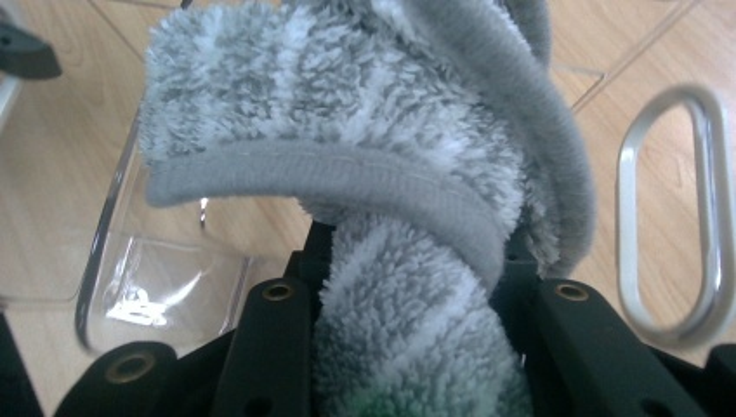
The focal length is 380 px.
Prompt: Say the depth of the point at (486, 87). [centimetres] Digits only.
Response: 6.8

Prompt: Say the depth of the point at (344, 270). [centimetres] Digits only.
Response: 7.2

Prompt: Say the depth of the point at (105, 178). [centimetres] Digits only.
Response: 23.8

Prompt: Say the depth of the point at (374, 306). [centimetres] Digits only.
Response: 6.7

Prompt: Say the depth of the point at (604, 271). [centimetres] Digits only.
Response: 22.3

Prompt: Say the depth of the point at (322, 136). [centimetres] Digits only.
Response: 6.8

